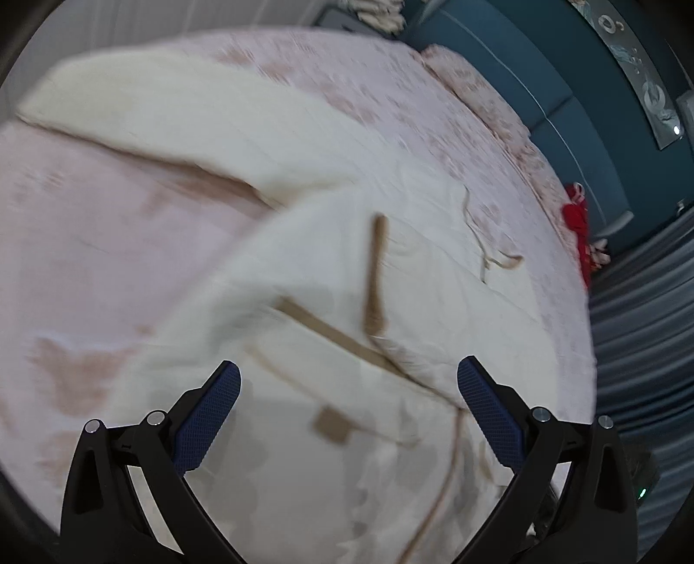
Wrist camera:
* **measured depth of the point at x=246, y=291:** 16.8 cm
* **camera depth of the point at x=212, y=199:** 19.9 cm
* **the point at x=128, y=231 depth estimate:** 14.9 cm
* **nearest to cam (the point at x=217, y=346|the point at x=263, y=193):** The point at x=217, y=346
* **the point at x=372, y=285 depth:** 23.1 cm
